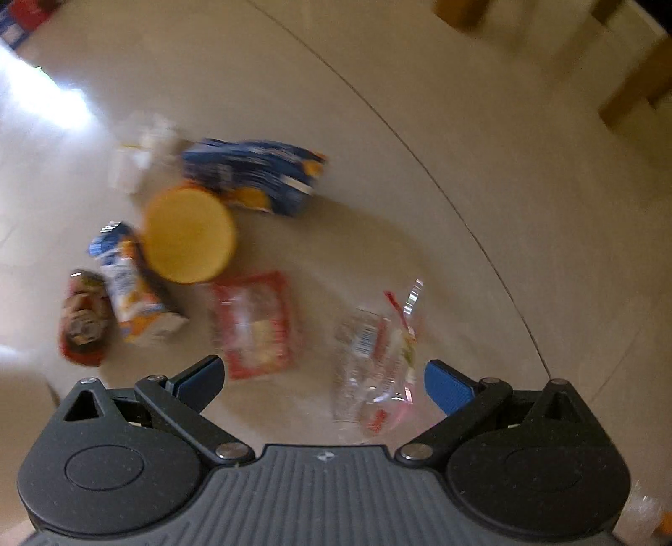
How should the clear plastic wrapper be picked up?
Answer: Pinch it gently from above
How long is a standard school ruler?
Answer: About 30 cm
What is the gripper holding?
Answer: Nothing
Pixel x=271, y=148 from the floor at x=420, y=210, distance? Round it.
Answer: 14 cm
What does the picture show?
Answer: A black gripper faces a pale floor scattered with wrappers, small packets and a round yellow object, with wooden legs at the upper right.
